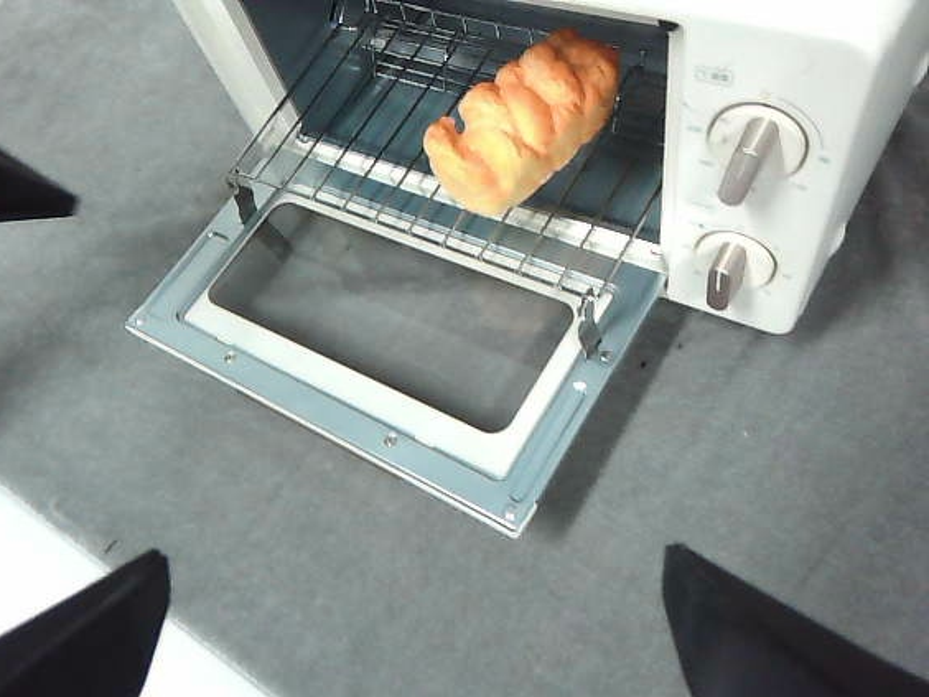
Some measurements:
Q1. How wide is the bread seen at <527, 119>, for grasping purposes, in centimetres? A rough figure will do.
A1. 5 cm

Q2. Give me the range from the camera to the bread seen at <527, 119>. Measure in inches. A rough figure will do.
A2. 14 in

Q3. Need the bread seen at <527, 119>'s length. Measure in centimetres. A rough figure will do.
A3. 11 cm

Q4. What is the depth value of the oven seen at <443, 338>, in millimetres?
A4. 468 mm

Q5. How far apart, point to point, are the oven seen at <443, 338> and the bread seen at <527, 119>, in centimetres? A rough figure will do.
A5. 15 cm

